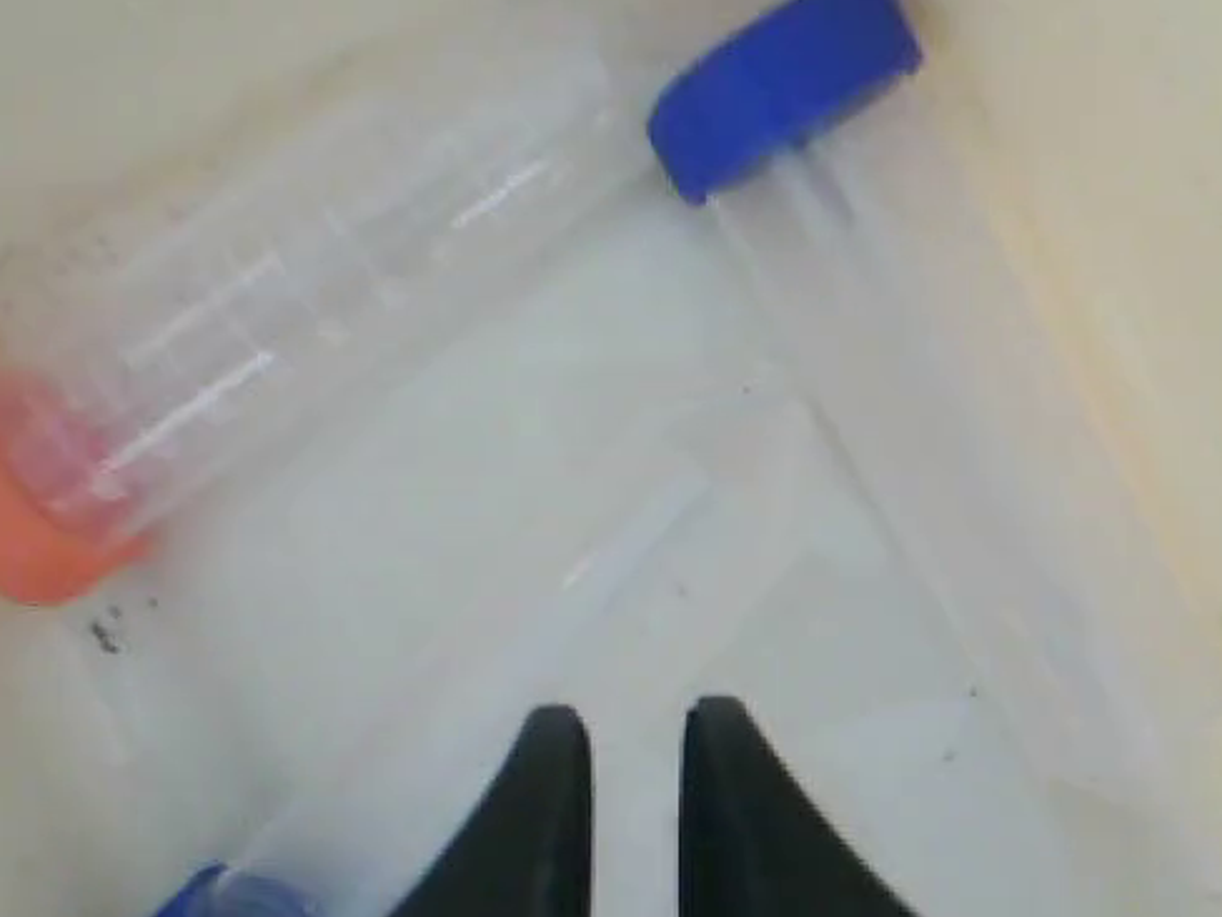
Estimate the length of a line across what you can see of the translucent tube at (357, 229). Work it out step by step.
Actual span ≈ 3.8 cm
Opposite edges: (277, 110), (437, 347)
Span in the image = √((437 − 277)² + (347 − 110)²) = 286 px
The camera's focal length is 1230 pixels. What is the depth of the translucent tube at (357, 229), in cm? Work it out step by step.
Depth = focal length × actual span ÷ span in the image = 1230 × 3.8 ÷ 286 = 16.3 cm
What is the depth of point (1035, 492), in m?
0.175
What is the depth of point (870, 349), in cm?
17.5
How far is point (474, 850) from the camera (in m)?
0.088
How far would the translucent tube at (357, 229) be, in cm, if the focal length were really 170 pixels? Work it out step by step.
Depth = focal length × actual span ÷ span in the image = 170 × 3.8 ÷ 286 = 2.3 cm
